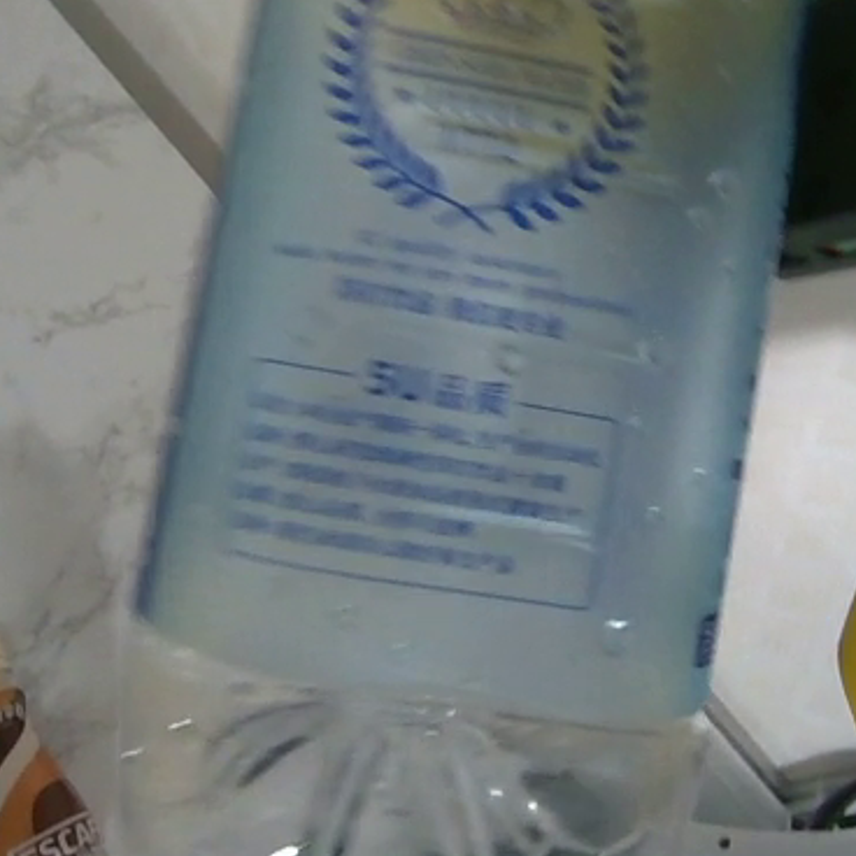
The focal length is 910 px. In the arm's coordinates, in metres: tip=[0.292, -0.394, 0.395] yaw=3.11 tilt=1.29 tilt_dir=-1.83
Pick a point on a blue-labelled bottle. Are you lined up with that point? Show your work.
Blue-labelled bottle: at (429, 605)
Where the gripper would land if lowered vertically: (385, 612)
Gap right in the image ≈ -0.007 m (as if seen from straight overhead; perspective puts the point's pixel right of the landing spot)
Gap up in the image ≈ -0.006 m
Image right, in the arm's axes = (cos(yaw), sin(yaw)) = (cos(3.11), sin(3.11)) = (-1.000, 0.032)
Image up, in the arm's axes = (-sin(yaw), cos(yaw)) = (-0.032, -1.000)
Move = gap right × image right + gap up × image up = -0.007 × (-1.000, 0.032) + (-0.006) × (-0.032, -1.000) = (0.007, 0.006) m
Target = tip + move = (0.292, -0.394) + (0.007, 0.006) = (0.299, -0.388) m
Distance to move = √(0.007² + 0.006²) = 0.009 m
Lined up (within 0.02 m)? 0.009 < 0.02, so yes
